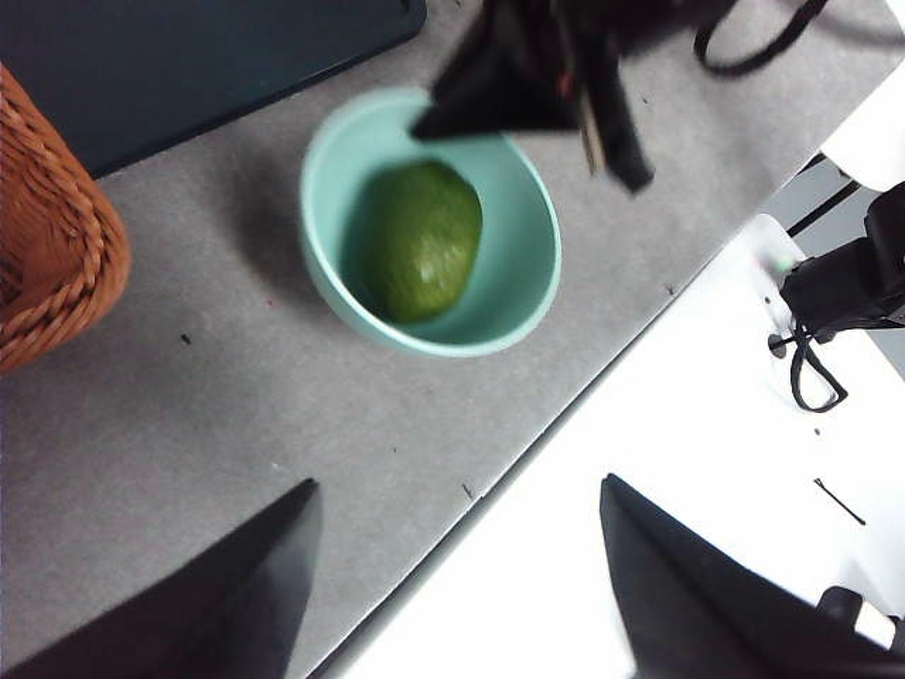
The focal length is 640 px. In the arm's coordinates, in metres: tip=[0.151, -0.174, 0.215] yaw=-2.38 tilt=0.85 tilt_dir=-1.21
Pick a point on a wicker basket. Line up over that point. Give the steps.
Wicker basket: pixel (64, 246)
Spot straight below the gripper: (285, 567)
Gap right in the picture ≈ -0.102 m
Gap up in the picture ≈ 0.107 m
Picture right, in the arm's axes = (cos(yaw), sin(yaw)) = (cos(-2.38), sin(-2.38)) = (-0.724, -0.690)
Picture up, in the arm's axes = (-sin(yaw), cos(yaw)) = (0.690, -0.724)
Move = gap right × picture right + gap up × picture up = -0.102 × (-0.724, -0.690) + 0.107 × (0.690, -0.724) = (0.148, -0.007) m
New position = tip + move = (0.151, -0.174) + (0.148, -0.007) = (0.299, -0.181) m
Distance to move = √(0.148² + (-0.007)²) = 0.148 m
Already lined up (within 0.02 m)? 0.148 ≥ 0.02, so no
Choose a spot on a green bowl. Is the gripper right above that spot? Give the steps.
Green bowl: pixel (506, 297)
Spot straight below the gripper: (285, 567)
Gap right in the picture ≈ 0.092 m
Gap up in the picture ≈ 0.132 m
Picture right, in the arm's axes = (cos(yaw), sin(yaw)) = (cos(-2.38), sin(-2.38)) = (-0.724, -0.690)
Picture up, in the arm's axes = (-sin(yaw), cos(yaw)) = (0.690, -0.724)
Move = gap right × picture right + gap up × picture up = 0.092 × (-0.724, -0.690) + 0.132 × (0.690, -0.724) = (0.024, -0.159) m
New position = tip + move = (0.151, -0.174) + (0.024, -0.159) = (0.175, -0.333) m
Distance to move = √(0.024² + (-0.159)²) = 0.161 m
Lined up (within 0.02 m)? 0.161 ≥ 0.02, so no
